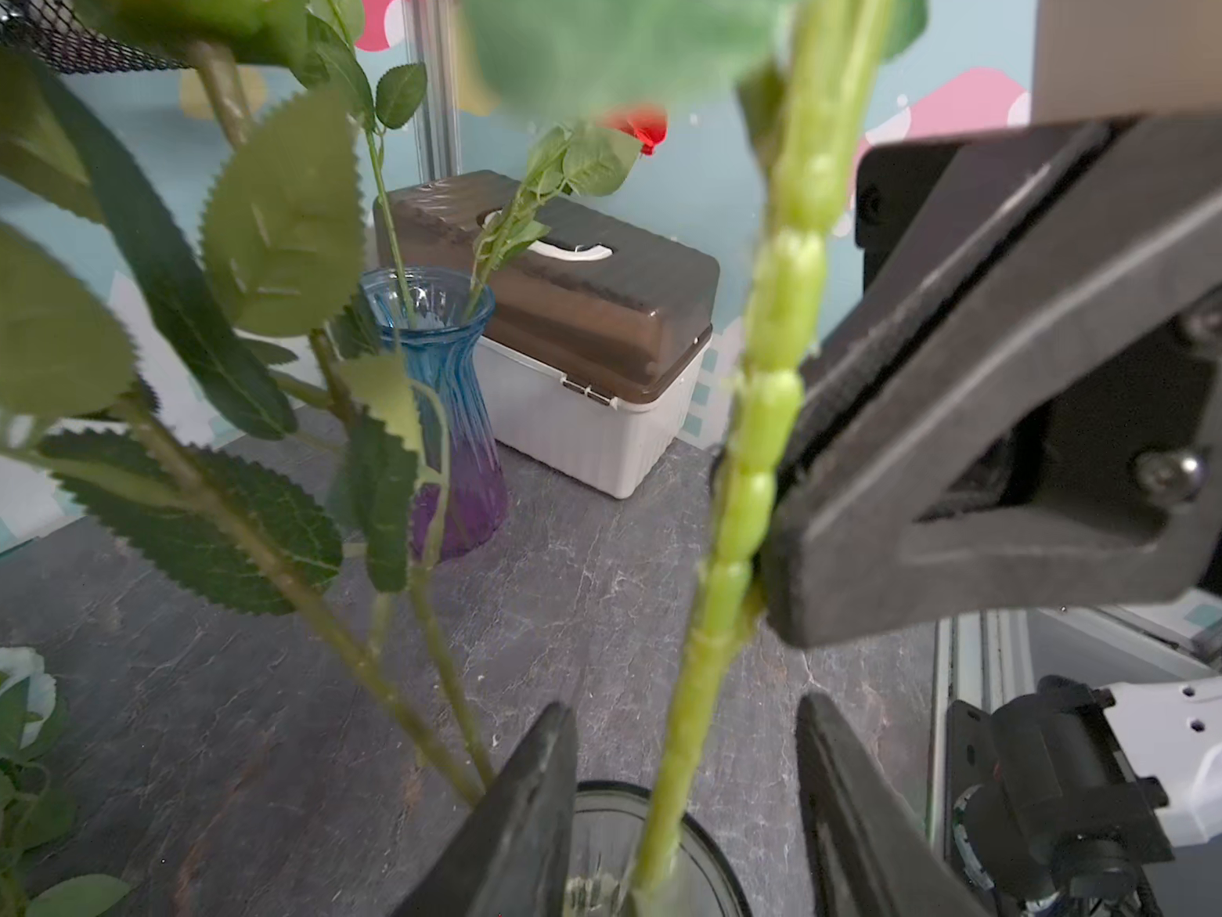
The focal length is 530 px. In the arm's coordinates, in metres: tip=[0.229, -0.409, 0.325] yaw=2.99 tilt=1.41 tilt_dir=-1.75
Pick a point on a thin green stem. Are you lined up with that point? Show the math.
Thin green stem: pixel (215, 507)
Going straight down, the gripper lands at: (685, 729)
Offset right in the image ≈ -0.091 m
Offset up in the image ≈ 0.024 m
Image right, in the arm's axes = (cos(yaw), sin(yaw)) = (cos(2.99), sin(2.99)) = (-0.989, 0.151)
Image up, in the arm's axes = (-sin(yaw), cos(yaw)) = (-0.151, -0.989)
Move = offset right × image right + offset up × image up = -0.091 × (-0.989, 0.151) + 0.024 × (-0.151, -0.989) = (0.086, -0.037) m
Goal = tip + move = (0.229, -0.409) + (0.086, -0.037) = (0.315, -0.446) m
Distance to move = √(0.086² + (-0.037)²) = 0.094 m
Lined up (within 0.02 m)? 0.094 ≥ 0.02, so no
